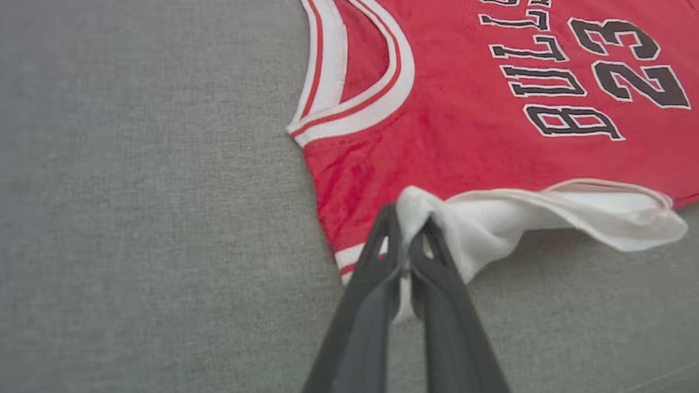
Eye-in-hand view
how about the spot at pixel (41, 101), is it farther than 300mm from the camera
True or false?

False

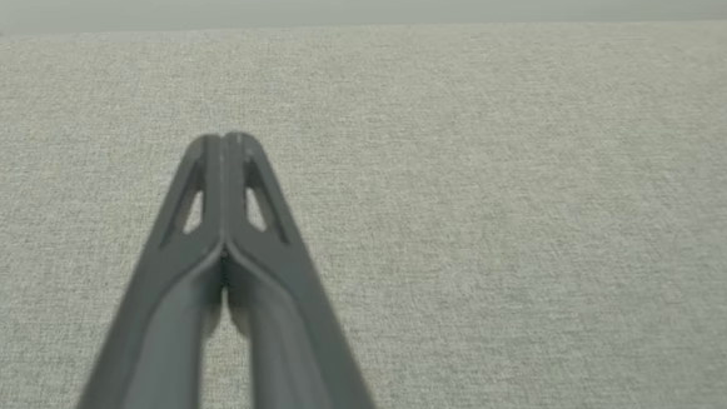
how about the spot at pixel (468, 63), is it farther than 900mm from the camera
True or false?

False

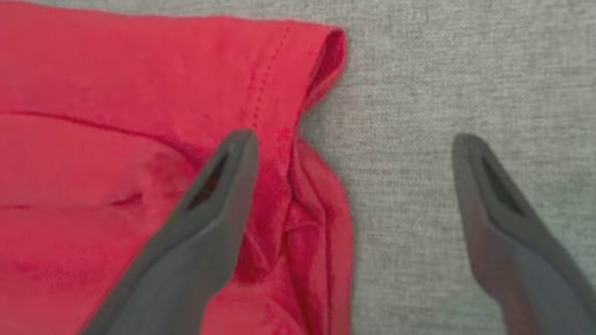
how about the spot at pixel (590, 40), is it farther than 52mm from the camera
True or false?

True

